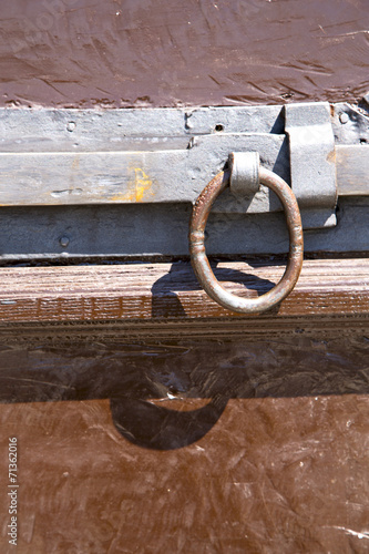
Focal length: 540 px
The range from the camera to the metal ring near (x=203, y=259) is 35.4 centimetres.
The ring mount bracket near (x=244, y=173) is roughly 1.8 centimetres across.
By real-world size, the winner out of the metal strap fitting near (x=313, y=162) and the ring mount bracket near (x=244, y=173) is the metal strap fitting.
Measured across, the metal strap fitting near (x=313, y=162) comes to 3.1 centimetres.
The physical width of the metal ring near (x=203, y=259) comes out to 7.4 centimetres.
